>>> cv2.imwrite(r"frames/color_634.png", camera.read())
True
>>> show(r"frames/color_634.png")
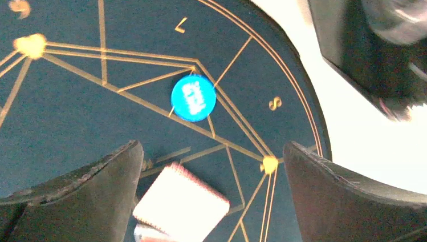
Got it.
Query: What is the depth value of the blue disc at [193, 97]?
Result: 27.5 centimetres.
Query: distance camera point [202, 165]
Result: 29.7 centimetres.
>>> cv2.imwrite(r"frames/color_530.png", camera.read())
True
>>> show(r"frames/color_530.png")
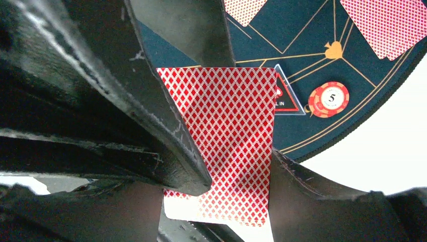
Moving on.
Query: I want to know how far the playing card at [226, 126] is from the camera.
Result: 11.6 centimetres.
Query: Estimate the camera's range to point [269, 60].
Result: 27.2 centimetres.
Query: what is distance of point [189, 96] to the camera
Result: 11.5 centimetres.
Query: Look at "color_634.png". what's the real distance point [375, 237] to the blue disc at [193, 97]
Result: 22.7 centimetres.
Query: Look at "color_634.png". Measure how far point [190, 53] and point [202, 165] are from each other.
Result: 13.1 centimetres.
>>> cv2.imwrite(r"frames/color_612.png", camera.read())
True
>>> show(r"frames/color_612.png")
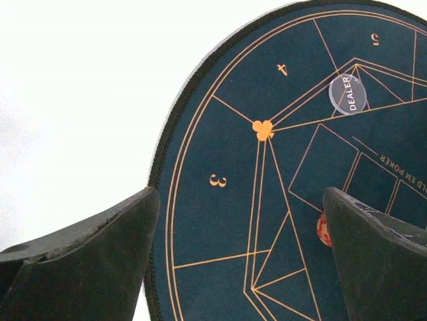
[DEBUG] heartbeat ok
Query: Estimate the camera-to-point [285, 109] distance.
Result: 31.0 centimetres.
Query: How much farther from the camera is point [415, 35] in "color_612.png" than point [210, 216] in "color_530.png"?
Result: 24.1 centimetres.
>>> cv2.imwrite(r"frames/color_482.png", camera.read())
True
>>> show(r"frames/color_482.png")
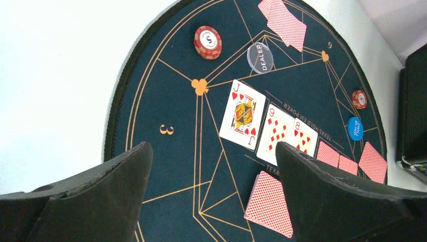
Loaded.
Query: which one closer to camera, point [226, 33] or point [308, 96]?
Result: Point [226, 33].
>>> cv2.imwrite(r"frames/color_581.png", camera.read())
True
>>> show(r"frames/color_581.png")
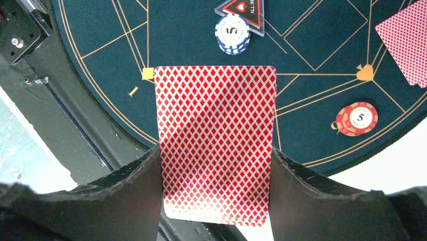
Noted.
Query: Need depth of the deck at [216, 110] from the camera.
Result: 11.4 centimetres.
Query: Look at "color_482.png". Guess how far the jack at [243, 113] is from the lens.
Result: 31.4 centimetres.
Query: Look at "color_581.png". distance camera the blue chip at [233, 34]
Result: 25.5 centimetres.
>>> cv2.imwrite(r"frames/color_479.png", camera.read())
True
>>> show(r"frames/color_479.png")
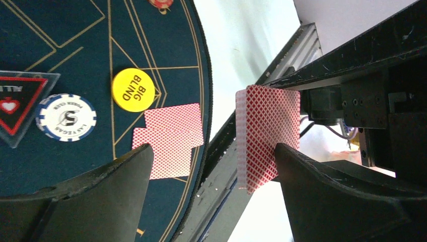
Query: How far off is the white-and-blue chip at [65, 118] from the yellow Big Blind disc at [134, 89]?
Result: 8.3 centimetres.
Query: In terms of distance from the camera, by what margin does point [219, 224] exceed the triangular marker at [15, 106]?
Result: 17.8 centimetres.
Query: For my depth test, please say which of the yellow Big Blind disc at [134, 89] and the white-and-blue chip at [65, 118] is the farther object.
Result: The yellow Big Blind disc.
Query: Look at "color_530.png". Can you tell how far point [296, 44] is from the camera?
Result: 26.7 centimetres.
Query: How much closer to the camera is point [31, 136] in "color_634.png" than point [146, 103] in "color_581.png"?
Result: 5.6 centimetres.
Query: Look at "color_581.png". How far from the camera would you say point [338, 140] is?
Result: 28.3 centimetres.
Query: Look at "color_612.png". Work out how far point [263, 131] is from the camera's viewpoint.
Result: 30.0 centimetres.
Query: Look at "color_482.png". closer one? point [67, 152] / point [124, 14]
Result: Point [67, 152].
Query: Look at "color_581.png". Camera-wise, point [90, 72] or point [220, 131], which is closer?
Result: Point [220, 131].
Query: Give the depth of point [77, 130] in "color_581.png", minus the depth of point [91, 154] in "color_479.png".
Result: 9.4 centimetres.
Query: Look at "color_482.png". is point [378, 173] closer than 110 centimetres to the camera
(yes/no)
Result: Yes.
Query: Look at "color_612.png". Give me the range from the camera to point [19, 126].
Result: 25.7 centimetres.
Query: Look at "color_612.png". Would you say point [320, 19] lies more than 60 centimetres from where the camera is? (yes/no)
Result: No.
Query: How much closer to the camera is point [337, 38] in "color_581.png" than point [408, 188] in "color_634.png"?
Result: 11.5 centimetres.
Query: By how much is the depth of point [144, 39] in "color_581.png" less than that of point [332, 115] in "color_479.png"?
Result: 7.2 centimetres.
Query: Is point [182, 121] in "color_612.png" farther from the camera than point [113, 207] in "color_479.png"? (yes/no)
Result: Yes.
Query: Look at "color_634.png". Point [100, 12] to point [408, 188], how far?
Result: 50.1 centimetres.
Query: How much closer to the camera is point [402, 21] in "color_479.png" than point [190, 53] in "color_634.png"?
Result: 17.0 centimetres.
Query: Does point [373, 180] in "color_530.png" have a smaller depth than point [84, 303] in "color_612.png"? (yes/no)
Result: No.
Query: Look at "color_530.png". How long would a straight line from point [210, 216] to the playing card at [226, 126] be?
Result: 5.8 centimetres.
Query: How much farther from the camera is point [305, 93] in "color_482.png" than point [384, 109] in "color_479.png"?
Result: 25.4 centimetres.
